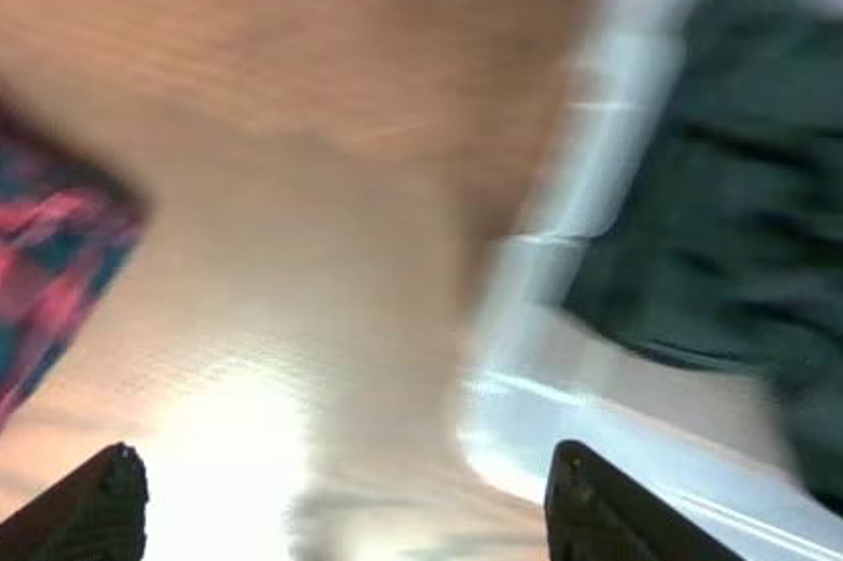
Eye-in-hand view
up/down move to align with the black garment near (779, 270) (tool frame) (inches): 3 down
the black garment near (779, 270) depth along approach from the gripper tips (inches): 9
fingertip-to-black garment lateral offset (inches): 9 to the right
